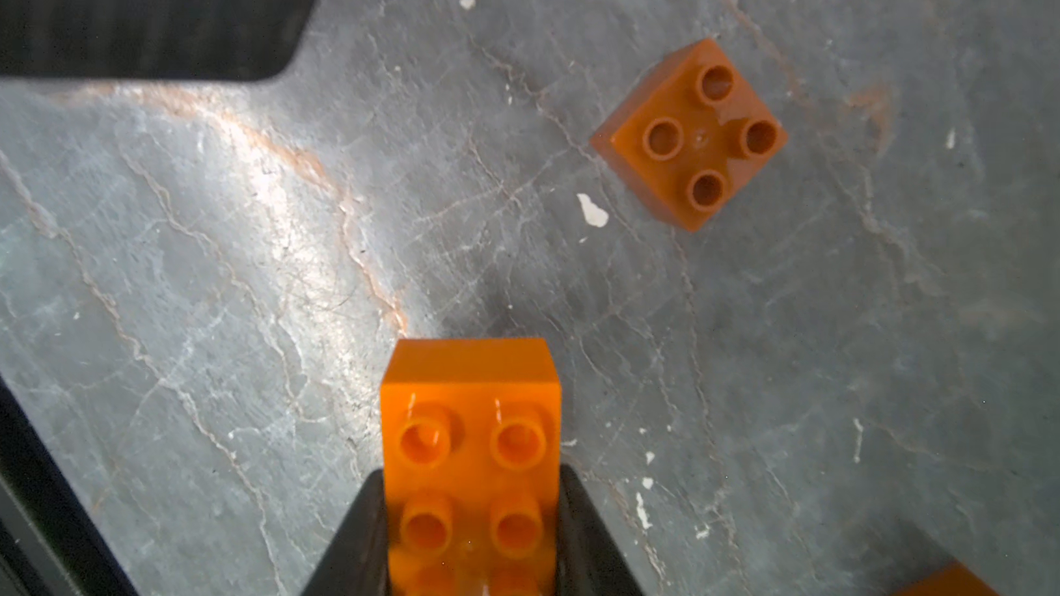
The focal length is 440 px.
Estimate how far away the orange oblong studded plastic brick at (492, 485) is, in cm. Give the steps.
True size ~ 3.1 cm
Edge pixels: (384, 485), (558, 485)
Size in pixels = 558 - 384 = 174 px
Depth = focal length * true size / size in pixels = 440 * 3.1 / 174 = 7.8 cm
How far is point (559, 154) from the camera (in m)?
0.125
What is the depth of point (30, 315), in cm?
13.3
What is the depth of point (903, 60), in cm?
12.2
